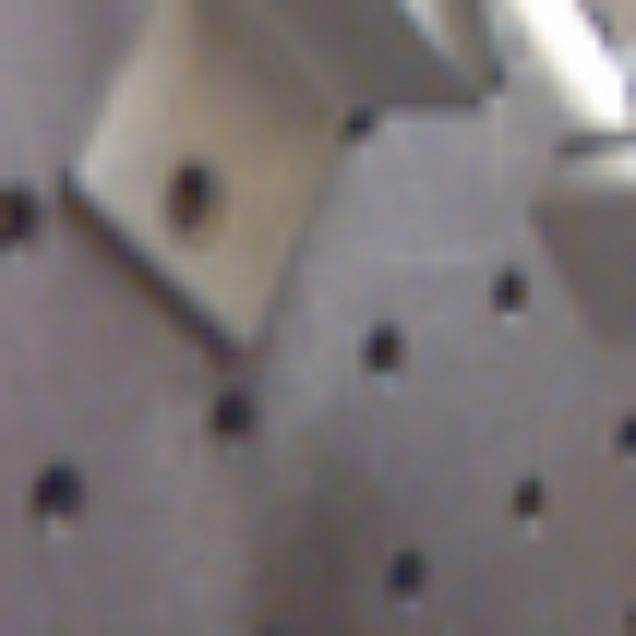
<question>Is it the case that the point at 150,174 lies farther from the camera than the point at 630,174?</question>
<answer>Yep.</answer>
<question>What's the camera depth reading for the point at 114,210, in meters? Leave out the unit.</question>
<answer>0.144</answer>
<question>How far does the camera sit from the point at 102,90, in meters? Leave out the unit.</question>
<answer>0.145</answer>
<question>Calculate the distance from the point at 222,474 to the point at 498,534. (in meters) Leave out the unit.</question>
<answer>0.051</answer>
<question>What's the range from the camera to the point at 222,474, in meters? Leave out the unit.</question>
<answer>0.160</answer>
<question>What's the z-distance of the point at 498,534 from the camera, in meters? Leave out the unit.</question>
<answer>0.190</answer>
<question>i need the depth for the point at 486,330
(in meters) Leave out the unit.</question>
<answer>0.186</answer>
